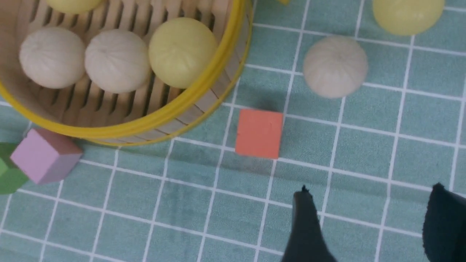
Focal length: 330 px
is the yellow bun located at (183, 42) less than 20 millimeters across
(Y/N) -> N
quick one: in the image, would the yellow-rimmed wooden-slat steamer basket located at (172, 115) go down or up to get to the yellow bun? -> up
